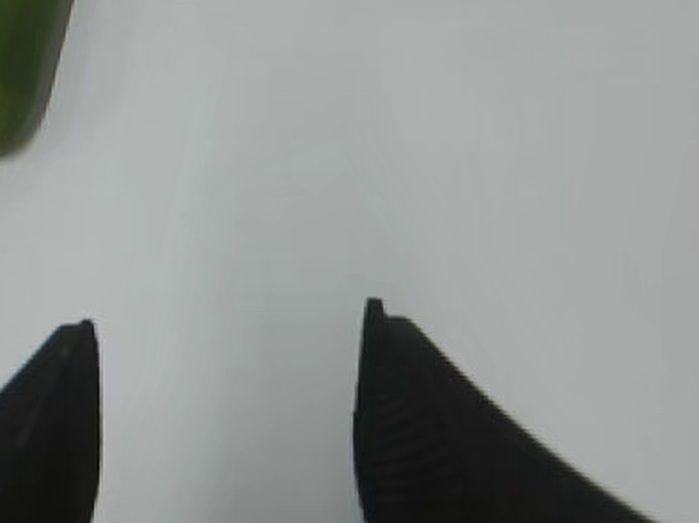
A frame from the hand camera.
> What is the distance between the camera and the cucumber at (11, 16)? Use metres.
Seen from the camera, the cucumber at (11, 16) lies at a depth of 0.414 m.
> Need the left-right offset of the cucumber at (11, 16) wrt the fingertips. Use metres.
The TCP must translate sideways to align with the cucumber at (11, 16), by 0.097 m left.
